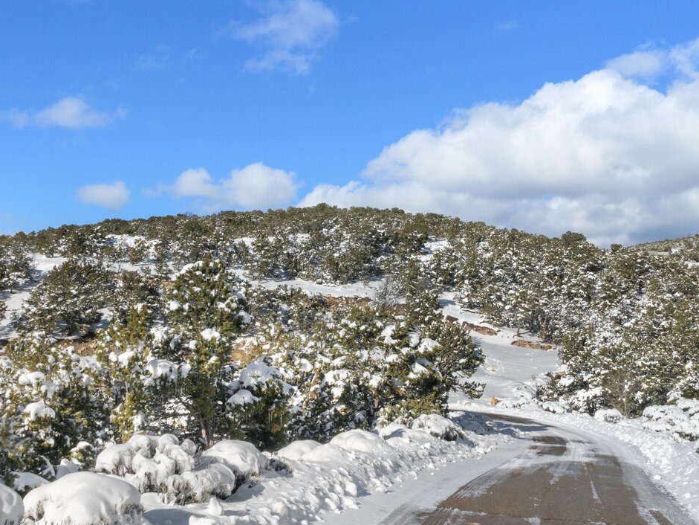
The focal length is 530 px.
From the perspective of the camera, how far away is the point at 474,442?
2236 centimetres

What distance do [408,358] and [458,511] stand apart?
13904 millimetres

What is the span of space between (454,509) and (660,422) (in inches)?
951

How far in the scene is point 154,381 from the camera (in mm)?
15242

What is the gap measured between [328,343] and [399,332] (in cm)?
349

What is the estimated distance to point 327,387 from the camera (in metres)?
22.2

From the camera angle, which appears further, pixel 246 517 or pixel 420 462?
pixel 420 462

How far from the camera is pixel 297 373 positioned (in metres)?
21.5

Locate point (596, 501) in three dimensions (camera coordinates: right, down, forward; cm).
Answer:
(541, 523, 1148)

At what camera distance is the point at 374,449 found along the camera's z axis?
47.2 feet

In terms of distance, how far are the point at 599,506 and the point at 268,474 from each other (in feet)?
22.6

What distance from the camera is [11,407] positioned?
12.0 meters

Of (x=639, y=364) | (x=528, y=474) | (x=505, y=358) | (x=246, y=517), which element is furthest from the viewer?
(x=505, y=358)

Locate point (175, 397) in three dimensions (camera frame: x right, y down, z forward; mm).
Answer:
(-5368, 4188, 16512)

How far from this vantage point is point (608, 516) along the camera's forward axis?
10074 millimetres

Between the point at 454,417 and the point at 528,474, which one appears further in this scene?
the point at 454,417

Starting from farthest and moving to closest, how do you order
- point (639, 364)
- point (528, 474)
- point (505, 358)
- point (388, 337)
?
point (505, 358), point (639, 364), point (388, 337), point (528, 474)

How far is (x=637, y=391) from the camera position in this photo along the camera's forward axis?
1812 inches

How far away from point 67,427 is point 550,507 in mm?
11654

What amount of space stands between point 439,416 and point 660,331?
188 feet

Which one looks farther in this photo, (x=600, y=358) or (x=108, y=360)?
(x=600, y=358)

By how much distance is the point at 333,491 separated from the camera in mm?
10517

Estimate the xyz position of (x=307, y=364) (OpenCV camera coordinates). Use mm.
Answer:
(-1715, 4162, 21650)
